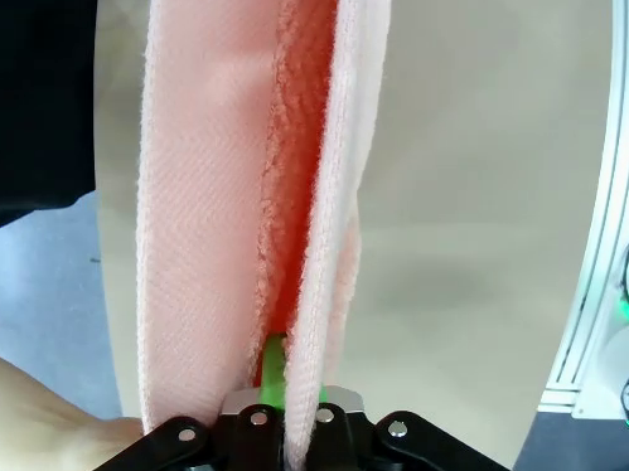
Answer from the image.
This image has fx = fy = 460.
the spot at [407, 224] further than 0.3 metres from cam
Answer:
yes
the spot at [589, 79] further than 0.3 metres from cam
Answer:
yes
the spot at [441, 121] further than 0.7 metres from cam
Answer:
no
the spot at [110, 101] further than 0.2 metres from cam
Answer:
yes
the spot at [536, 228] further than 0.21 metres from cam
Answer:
yes
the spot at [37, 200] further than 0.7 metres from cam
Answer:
no
